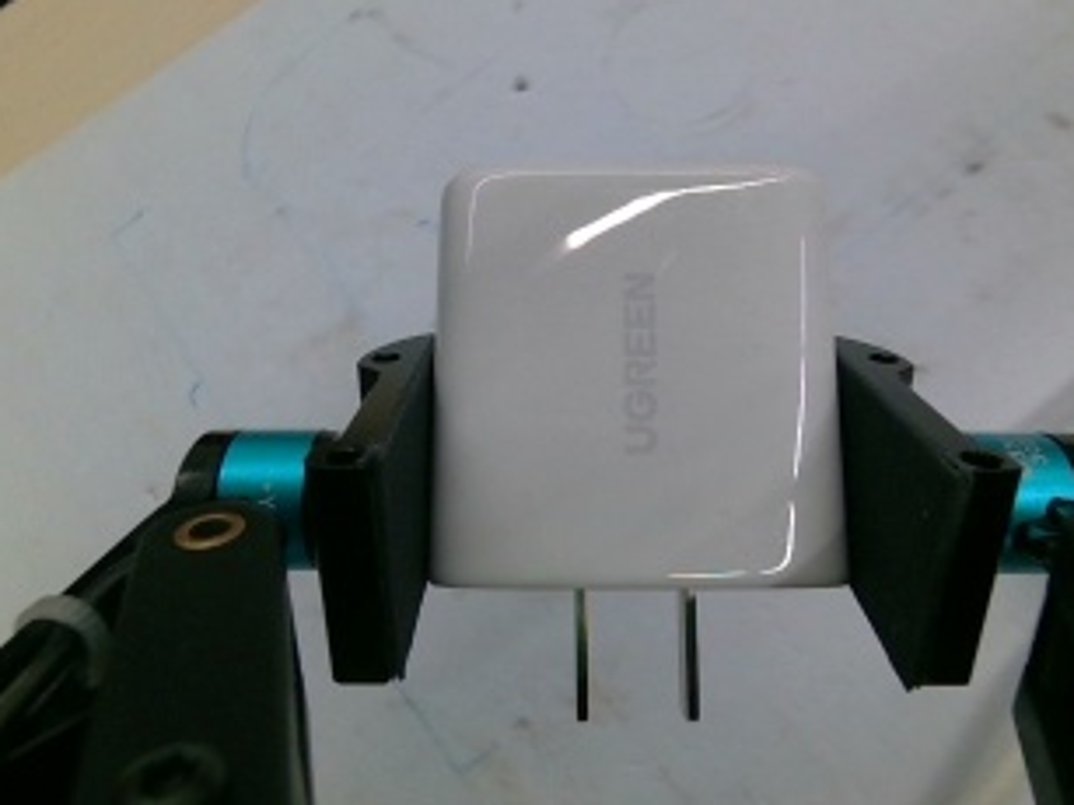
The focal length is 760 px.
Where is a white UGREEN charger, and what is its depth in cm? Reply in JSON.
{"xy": [638, 393], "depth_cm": 9.5}
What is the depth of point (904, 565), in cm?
8.2
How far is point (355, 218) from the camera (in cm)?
25.4
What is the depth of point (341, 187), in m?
0.26
